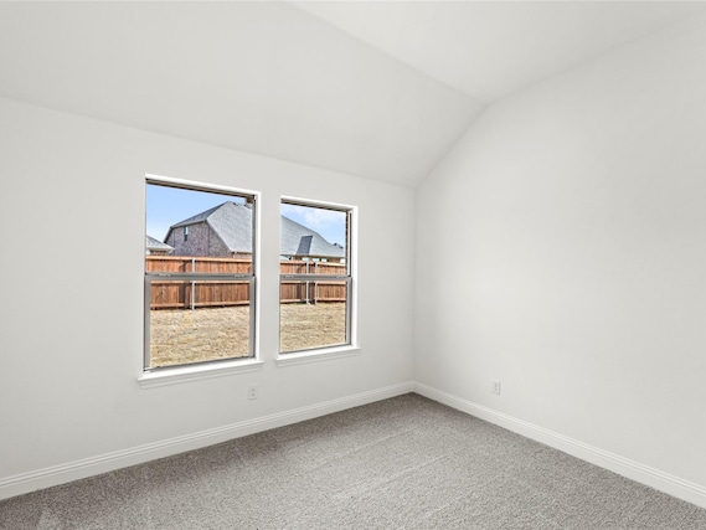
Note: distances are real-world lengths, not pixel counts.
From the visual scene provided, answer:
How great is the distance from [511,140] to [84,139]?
10.3ft

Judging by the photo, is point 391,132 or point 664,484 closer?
point 664,484

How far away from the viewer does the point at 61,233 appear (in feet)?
7.45

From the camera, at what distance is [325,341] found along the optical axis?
3.65 m

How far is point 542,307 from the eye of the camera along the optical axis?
3015mm

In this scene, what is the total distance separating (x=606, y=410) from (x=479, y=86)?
8.50 ft

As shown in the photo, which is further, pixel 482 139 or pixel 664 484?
pixel 482 139

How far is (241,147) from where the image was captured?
116 inches

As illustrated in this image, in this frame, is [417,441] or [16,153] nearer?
[16,153]

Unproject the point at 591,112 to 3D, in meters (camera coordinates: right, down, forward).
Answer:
(1.69, -1.08, 2.74)

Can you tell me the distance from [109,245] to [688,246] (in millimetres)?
3555

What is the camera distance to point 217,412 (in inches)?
112

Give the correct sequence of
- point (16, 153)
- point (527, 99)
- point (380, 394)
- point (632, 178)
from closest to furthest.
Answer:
point (16, 153) < point (632, 178) < point (527, 99) < point (380, 394)

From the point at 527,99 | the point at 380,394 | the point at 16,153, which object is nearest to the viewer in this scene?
the point at 16,153

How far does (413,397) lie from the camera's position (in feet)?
12.9

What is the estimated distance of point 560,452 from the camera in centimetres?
281

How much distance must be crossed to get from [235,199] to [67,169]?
1.11m

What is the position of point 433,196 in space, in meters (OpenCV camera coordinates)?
(0.82, -0.70, 3.92)

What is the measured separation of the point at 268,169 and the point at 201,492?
2305mm

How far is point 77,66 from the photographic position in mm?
2101

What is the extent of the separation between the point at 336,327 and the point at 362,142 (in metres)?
1.76

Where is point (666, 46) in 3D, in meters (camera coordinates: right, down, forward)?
(1.93, -1.34, 2.39)

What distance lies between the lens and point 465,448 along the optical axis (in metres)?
2.84
